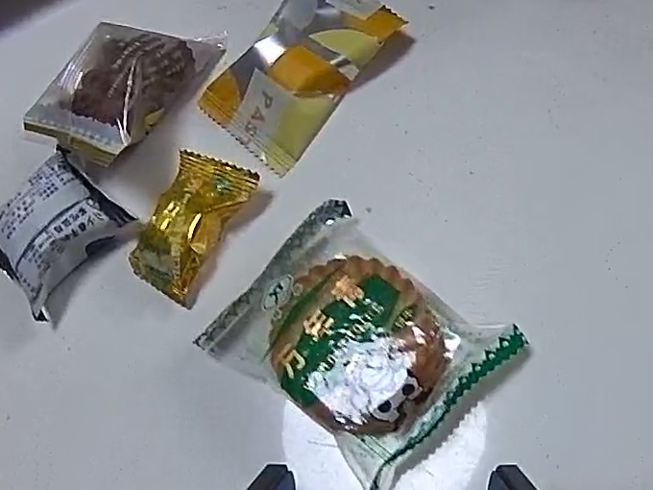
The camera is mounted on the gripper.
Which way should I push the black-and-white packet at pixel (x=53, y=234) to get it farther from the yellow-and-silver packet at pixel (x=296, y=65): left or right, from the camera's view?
Left.
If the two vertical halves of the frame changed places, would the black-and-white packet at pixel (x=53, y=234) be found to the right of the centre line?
Yes.
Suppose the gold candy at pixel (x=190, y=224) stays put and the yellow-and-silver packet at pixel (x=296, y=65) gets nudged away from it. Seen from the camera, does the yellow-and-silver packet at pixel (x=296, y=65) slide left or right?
Right.
